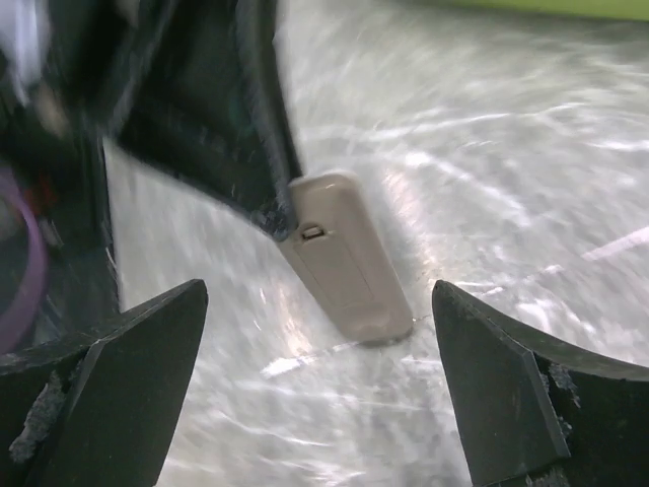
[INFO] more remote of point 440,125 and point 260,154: Point 440,125.
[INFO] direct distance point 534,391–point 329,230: 4.7in.
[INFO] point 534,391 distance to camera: 2.9in.
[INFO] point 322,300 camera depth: 8.6in.
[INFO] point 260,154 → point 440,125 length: 7.9in.
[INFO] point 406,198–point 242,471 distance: 8.7in.
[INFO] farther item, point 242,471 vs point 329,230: Point 242,471.
